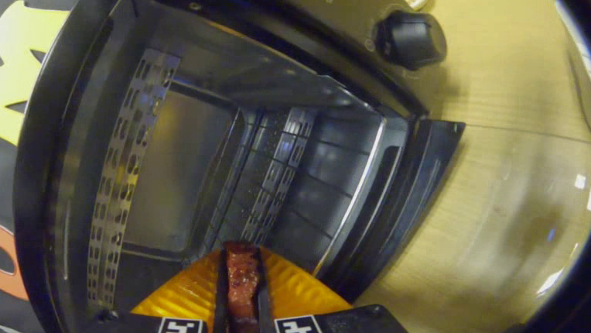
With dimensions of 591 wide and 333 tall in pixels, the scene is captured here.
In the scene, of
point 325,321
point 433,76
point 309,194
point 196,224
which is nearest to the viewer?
point 325,321

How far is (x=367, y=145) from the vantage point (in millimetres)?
143

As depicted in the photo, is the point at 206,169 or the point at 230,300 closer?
the point at 230,300

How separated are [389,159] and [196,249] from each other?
0.830ft

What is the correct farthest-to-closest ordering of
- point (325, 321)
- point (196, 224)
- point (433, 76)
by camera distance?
point (196, 224) > point (433, 76) > point (325, 321)

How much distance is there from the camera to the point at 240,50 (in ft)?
0.330

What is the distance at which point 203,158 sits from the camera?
28.3 centimetres

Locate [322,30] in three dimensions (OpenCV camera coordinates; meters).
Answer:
(0.013, -0.056, 0.078)

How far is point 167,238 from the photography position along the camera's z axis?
29.4cm

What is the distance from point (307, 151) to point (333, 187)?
0.149 ft

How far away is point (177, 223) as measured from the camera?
11.63 inches

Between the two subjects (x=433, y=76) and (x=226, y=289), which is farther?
(x=433, y=76)

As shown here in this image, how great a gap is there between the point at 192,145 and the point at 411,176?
0.236 metres

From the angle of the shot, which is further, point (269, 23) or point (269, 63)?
point (269, 63)

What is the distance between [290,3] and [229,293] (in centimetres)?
12.9

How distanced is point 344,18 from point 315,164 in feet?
0.386

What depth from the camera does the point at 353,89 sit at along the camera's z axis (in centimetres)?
11.4

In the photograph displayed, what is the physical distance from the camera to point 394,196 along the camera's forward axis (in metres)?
0.131

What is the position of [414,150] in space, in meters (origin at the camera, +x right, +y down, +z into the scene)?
(0.068, -0.009, 0.129)

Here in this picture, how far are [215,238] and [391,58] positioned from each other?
0.783 feet

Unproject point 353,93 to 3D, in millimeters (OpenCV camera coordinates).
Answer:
(31, -41, 119)

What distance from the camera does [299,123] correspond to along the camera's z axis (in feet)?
0.643

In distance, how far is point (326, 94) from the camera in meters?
0.135
